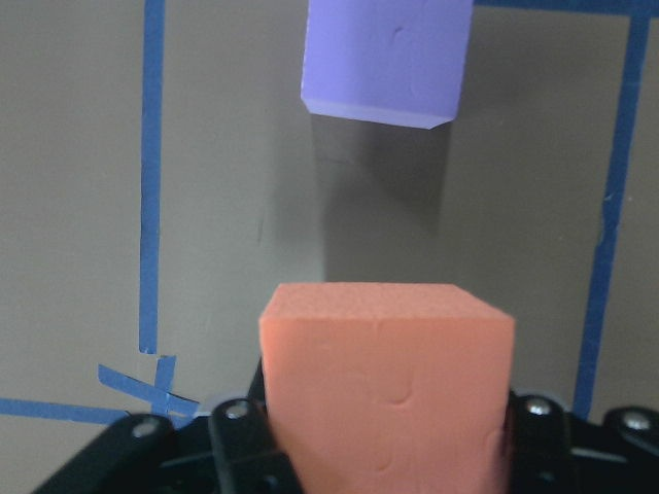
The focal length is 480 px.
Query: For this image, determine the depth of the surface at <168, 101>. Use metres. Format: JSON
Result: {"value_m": 0.245}
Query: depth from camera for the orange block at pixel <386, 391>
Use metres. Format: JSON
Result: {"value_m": 0.107}
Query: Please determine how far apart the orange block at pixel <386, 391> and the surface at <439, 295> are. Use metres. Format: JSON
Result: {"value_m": 0.049}
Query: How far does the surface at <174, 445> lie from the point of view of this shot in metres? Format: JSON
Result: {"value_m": 0.098}
